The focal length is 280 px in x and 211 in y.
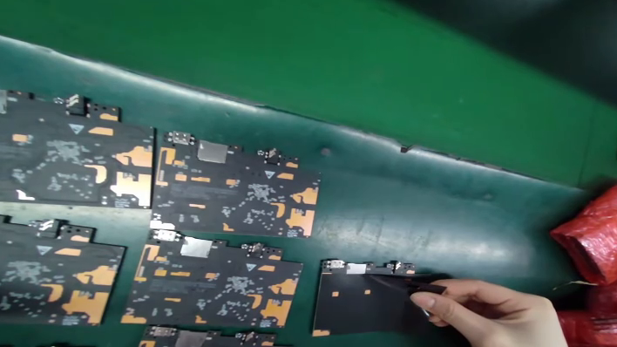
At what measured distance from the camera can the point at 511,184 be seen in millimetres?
231

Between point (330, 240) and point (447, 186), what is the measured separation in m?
0.112

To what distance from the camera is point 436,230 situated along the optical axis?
20.9 centimetres

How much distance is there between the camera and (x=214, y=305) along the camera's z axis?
0.525 feet

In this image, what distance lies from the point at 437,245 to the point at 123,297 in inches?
8.57

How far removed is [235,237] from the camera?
17.2 cm

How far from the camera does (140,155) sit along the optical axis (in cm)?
16.9

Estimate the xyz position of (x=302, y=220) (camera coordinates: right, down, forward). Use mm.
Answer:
(-3, 42, 183)

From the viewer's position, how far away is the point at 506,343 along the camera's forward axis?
131mm

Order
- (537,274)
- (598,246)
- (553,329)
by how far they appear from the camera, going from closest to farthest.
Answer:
(553,329) < (598,246) < (537,274)

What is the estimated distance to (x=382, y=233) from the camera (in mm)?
198

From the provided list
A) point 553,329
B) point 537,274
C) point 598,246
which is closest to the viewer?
point 553,329

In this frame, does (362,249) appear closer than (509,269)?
Yes

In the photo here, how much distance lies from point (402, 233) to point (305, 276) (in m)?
0.086

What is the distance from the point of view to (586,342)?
0.166m

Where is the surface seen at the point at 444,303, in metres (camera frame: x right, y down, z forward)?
(0.096, 0.120, 0.165)

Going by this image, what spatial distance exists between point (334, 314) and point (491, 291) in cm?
11.4

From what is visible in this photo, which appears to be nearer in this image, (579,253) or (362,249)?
(362,249)

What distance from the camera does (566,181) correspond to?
0.262 m

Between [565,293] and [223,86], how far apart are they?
1.301ft

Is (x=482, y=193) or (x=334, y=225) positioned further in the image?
(x=482, y=193)

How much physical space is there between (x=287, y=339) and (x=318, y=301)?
40mm

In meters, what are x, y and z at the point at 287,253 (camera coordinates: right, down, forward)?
(-0.014, 0.071, 0.179)
